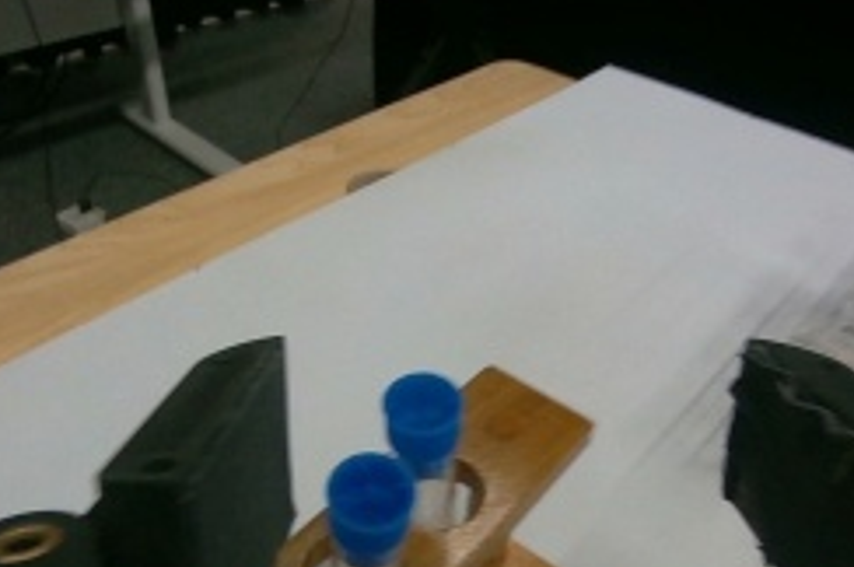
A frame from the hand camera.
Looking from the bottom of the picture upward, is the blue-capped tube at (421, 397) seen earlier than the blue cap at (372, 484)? No
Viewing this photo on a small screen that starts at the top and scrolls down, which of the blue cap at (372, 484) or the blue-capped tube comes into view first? The blue-capped tube
